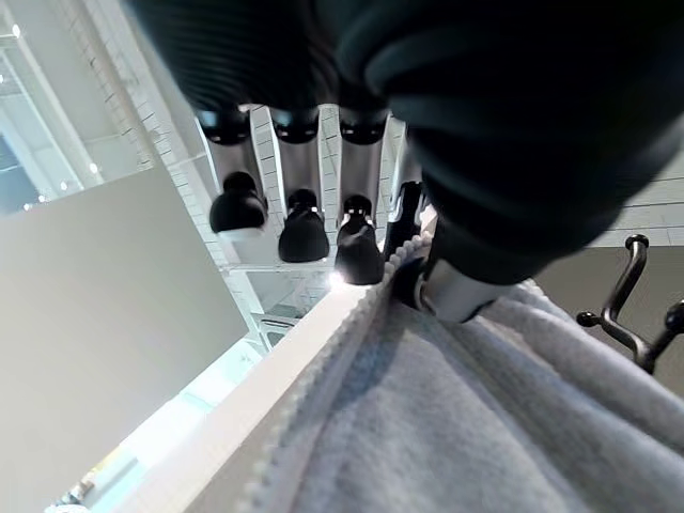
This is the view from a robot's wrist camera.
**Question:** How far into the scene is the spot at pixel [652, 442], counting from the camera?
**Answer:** 4 in.

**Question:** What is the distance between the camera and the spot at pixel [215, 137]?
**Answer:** 4 in.

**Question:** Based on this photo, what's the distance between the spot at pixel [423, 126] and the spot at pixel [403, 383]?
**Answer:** 3 in.

